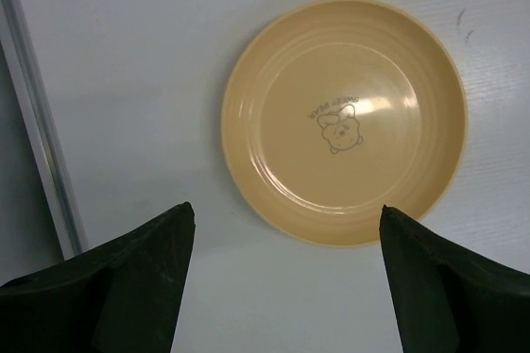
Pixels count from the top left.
Suppose the right side of the image were blacked out. Would the metal edge strip be hidden?
no

Which side of the metal edge strip do I put my fingers on to slide it closer to the gripper, right or left, in the camera view?
left

